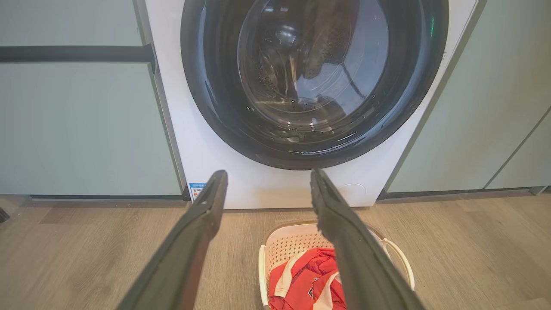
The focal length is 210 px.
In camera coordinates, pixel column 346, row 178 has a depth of 624 millimeters.
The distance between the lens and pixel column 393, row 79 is 425 millimeters.
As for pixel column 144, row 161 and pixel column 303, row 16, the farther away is pixel column 144, row 161.
